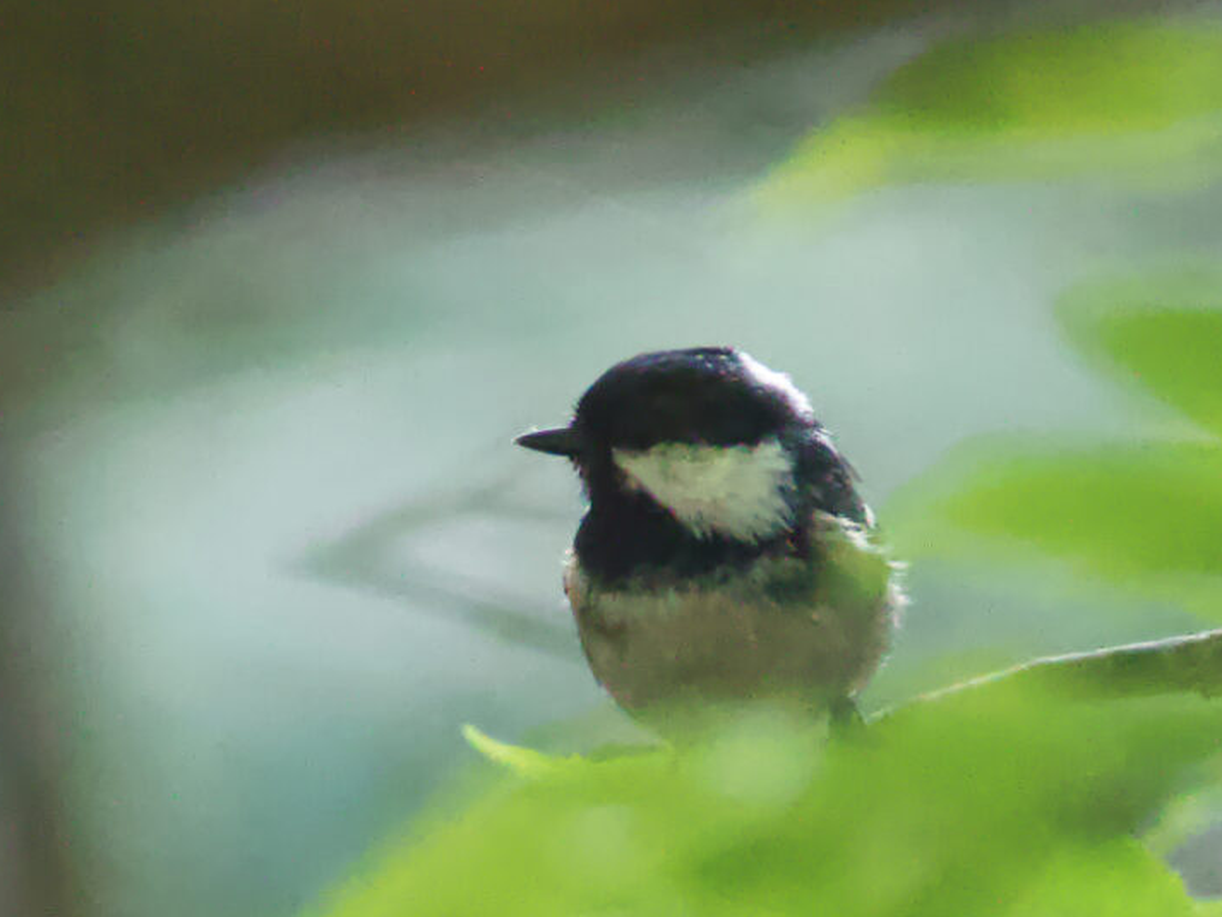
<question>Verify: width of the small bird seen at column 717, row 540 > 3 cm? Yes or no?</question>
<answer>Yes</answer>
